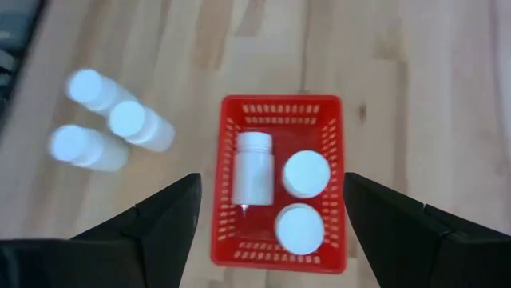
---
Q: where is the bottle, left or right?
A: left
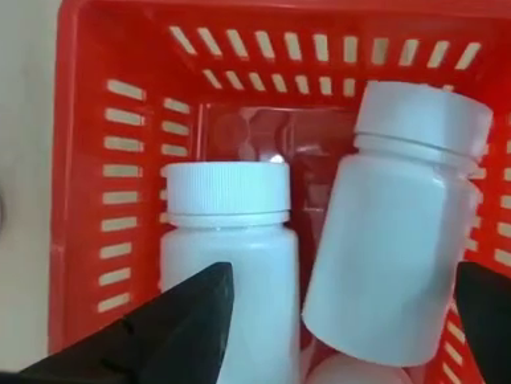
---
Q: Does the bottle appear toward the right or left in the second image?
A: right
